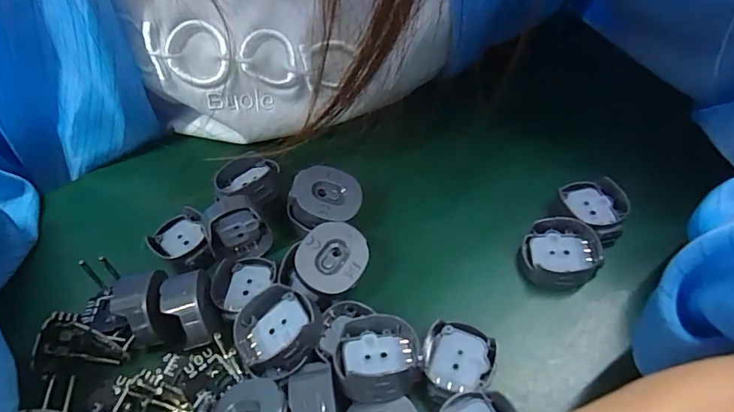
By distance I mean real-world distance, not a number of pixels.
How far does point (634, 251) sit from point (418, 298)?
8.7 cm

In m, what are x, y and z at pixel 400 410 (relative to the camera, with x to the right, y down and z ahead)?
(0.011, 0.065, 0.153)

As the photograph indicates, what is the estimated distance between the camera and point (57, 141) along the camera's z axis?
24.1 cm

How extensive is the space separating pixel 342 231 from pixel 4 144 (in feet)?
0.580

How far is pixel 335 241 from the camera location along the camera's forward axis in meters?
0.183

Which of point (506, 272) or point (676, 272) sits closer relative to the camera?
point (676, 272)

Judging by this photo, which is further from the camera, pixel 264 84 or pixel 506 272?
pixel 264 84

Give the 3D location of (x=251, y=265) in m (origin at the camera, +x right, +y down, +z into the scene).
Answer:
(-0.048, 0.024, 0.198)

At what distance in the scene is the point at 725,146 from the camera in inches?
7.41

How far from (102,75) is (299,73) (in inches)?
3.31

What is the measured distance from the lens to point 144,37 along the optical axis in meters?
0.202

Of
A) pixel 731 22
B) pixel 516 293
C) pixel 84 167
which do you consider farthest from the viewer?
pixel 84 167

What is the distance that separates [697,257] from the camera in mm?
104

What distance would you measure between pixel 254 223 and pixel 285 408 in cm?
7.8

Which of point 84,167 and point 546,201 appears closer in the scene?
point 546,201

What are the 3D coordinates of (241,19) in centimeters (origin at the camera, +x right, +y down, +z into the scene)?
(-5.2, -7.7, 19.9)

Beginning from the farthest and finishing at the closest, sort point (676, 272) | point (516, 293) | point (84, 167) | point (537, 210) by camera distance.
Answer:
point (84, 167) > point (537, 210) > point (516, 293) > point (676, 272)

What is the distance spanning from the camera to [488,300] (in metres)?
0.189

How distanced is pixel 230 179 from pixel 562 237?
143 mm

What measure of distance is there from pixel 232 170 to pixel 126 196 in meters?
0.072

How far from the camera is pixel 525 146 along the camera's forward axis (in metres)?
0.227

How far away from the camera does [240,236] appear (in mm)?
200

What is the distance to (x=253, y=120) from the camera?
0.758 ft
